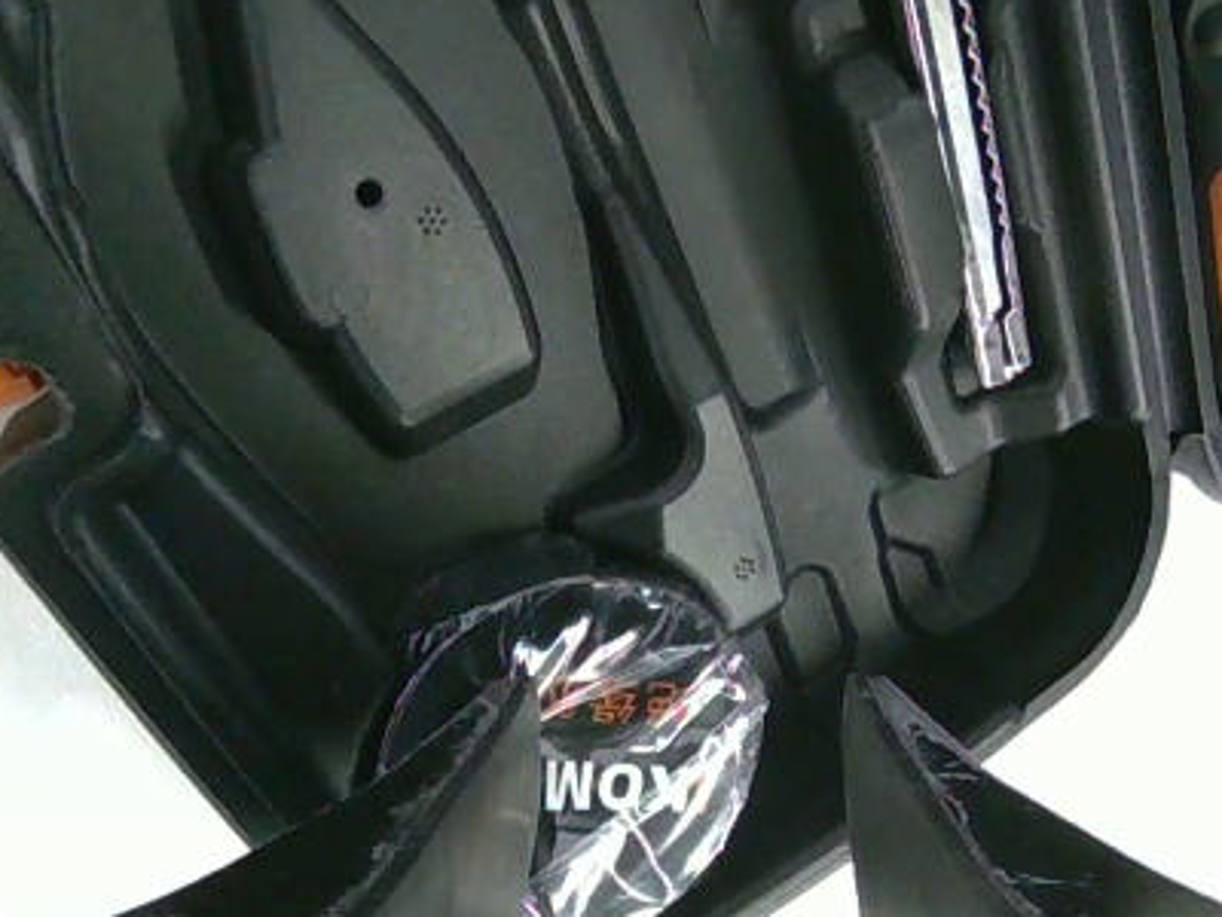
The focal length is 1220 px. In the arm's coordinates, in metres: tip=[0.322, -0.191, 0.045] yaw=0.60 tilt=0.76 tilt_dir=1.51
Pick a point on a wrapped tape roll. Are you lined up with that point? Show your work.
Wrapped tape roll: at (627, 774)
Going straight down, the gripper lands at: (647, 705)
Error right in the picture ≈ -0.004 m
Error up in the picture ≈ -0.008 m
Picture right, in the arm's axes = (cos(yaw), sin(yaw)) = (cos(0.60), sin(0.60)) = (0.825, 0.565)
Picture up, in the arm's axes = (-sin(yaw), cos(yaw)) = (-0.565, 0.825)
Move = error right * picture right + error up * picture up = -0.004 * (0.825, 0.565) + (-0.008) * (-0.565, 0.825) = (0.001, -0.009) m
Goal = tip + move = (0.322, -0.191) + (0.001, -0.009) = (0.323, -0.200) m
Distance to move = sqrt(0.001^2 + (-0.009)^2) = 0.009 m
Lined up (within 0.02 m)? 0.009 < 0.02, so yes
